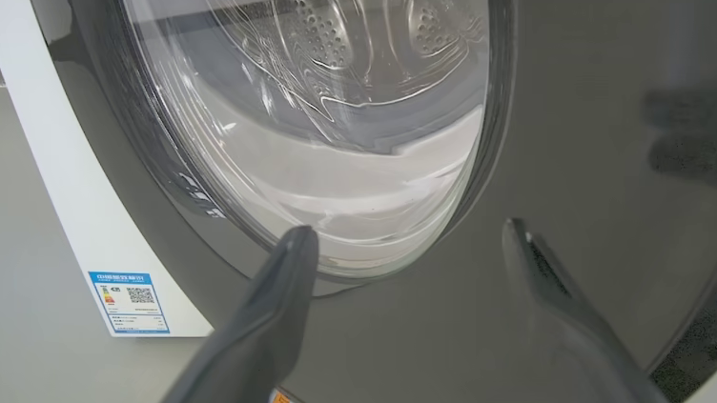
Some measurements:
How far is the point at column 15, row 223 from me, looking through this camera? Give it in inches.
32.1
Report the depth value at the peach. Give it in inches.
No peach in view
